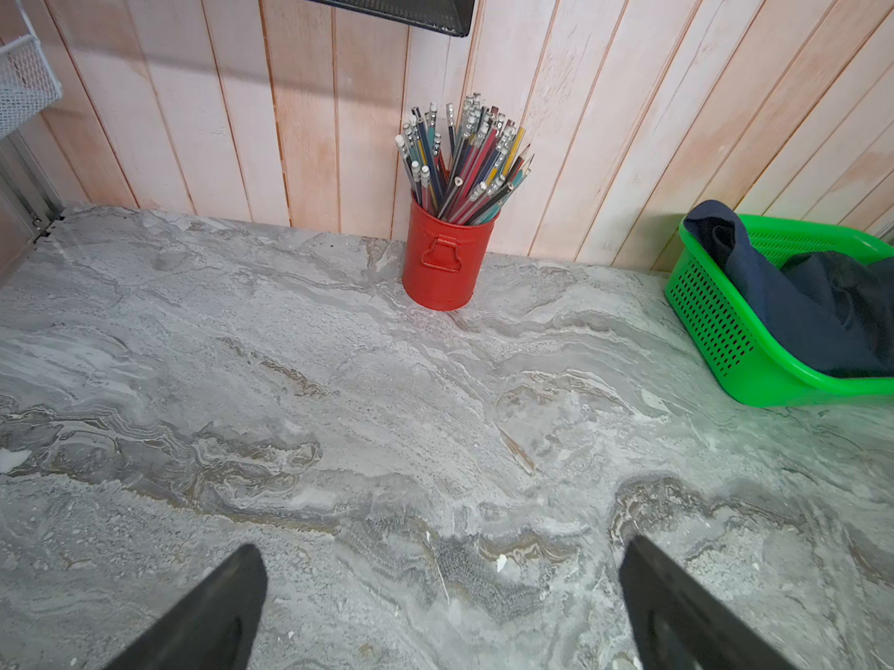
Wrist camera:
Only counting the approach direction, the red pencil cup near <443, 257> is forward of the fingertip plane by 0.327 m.
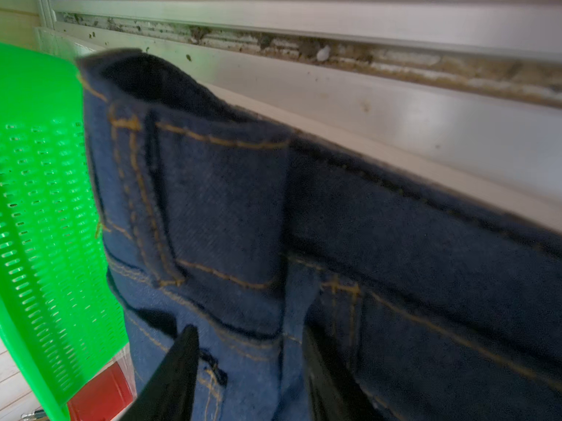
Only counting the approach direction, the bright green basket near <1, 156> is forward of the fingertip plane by 0.090 m.
